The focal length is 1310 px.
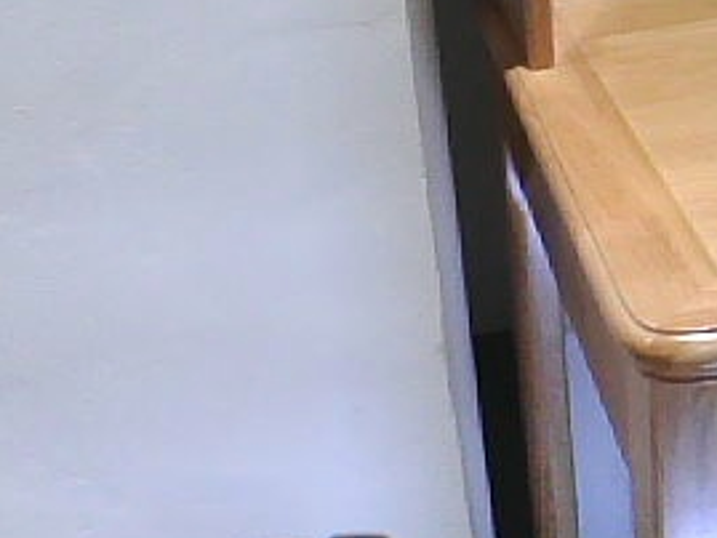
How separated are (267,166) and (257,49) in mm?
72

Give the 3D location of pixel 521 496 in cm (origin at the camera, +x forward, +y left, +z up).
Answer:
(122.4, -15.0, -21.0)

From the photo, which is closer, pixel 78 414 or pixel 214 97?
pixel 214 97

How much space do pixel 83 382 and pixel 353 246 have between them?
19.7 cm

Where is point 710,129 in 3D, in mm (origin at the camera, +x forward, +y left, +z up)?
(656, -171, 68)

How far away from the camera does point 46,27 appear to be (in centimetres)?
73.2

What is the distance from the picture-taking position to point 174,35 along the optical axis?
73.8cm

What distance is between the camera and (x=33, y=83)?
0.747 meters

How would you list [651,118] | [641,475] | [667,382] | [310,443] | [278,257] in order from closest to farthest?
[667,382] → [641,475] → [651,118] → [278,257] → [310,443]

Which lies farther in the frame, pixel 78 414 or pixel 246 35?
pixel 78 414

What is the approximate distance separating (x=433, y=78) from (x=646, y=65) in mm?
118

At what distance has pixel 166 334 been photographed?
32.66 inches

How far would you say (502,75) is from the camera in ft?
2.595

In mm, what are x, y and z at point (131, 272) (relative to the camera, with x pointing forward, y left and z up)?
(807, 139, -3)

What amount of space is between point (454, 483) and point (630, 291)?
1.275ft

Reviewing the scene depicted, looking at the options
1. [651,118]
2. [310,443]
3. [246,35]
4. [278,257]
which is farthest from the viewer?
[310,443]

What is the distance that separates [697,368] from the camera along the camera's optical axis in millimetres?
509

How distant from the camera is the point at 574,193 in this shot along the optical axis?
24.62 inches

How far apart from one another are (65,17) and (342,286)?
231mm

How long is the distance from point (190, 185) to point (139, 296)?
3.30 inches

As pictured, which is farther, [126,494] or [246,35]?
[126,494]

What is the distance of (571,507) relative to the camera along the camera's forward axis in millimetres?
1177

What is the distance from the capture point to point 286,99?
2.489 feet
